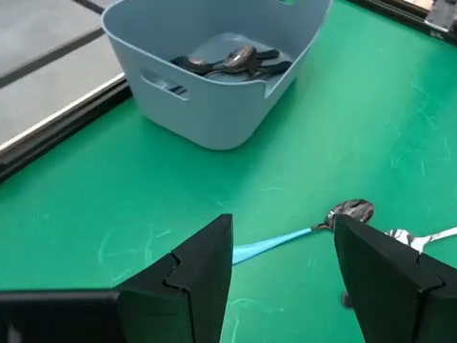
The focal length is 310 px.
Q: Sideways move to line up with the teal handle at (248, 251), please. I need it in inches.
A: left: 0.7 in
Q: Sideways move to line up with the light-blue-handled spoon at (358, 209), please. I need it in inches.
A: right: 4.0 in
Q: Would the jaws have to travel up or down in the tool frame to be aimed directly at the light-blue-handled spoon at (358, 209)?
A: down
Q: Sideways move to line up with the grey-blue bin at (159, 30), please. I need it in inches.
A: left: 5.3 in
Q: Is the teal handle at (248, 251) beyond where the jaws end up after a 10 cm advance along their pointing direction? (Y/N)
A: Y
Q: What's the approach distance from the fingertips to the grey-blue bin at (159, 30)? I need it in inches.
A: 13.1 in
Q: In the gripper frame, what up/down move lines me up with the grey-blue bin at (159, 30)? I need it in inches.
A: up: 3.7 in
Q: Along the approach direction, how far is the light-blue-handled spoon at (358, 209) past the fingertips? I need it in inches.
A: 8.3 in
